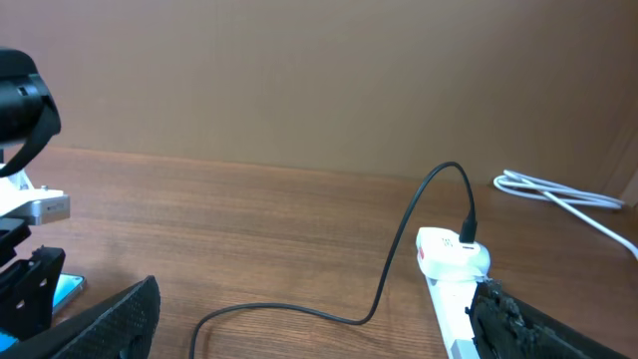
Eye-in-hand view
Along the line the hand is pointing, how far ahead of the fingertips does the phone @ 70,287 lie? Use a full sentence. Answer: Measured along the approach axis, the fingertips are short of the phone @ 70,287 by 169 mm.
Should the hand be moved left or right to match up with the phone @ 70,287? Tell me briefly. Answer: The phone @ 70,287 is positioned to the gripper's left.
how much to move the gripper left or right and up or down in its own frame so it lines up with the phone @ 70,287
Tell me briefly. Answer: It's 244 mm to the left and 158 mm down.
